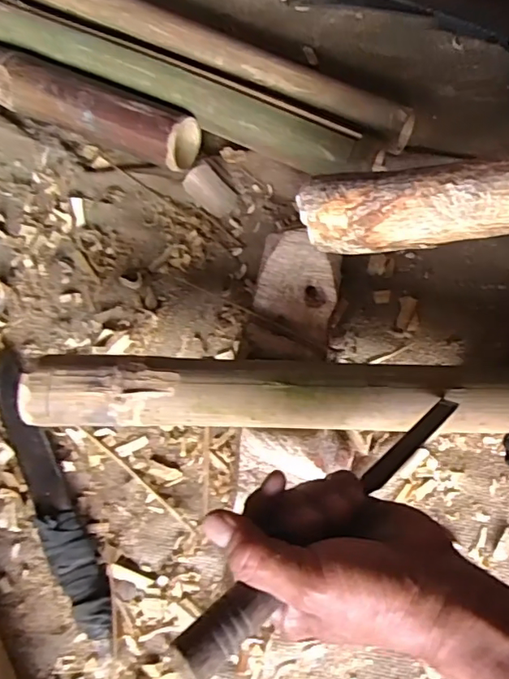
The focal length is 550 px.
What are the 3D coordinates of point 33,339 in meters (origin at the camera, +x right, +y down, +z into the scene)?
(-0.202, -0.002, 0.559)

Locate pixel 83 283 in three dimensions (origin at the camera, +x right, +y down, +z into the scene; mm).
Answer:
(-161, -56, 567)

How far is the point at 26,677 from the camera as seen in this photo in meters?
0.480

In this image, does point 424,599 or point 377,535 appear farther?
point 377,535

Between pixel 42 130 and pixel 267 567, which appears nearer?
pixel 267 567

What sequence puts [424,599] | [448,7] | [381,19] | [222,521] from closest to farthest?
1. [424,599]
2. [222,521]
3. [448,7]
4. [381,19]

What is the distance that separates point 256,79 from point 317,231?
22.4 centimetres

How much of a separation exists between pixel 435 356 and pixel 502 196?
0.601 ft

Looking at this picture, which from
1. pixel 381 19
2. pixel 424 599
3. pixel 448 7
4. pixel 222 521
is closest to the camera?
pixel 424 599

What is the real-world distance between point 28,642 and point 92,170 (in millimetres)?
427

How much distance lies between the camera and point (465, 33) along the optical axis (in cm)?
56.1

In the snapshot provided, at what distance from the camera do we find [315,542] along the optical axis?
0.973 feet

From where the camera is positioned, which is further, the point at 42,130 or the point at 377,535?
the point at 42,130

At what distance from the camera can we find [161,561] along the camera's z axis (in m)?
0.487

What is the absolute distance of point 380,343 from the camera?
0.505 metres

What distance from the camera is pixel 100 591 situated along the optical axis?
477 mm

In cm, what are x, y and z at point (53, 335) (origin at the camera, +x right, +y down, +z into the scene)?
(-18.5, -0.6, 55.8)

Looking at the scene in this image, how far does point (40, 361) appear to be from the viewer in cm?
44.3

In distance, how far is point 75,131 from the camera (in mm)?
586

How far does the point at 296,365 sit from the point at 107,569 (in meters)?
0.237

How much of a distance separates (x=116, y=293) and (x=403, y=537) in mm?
371

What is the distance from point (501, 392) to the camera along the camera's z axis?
1.306 ft

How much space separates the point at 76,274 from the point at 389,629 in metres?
0.437
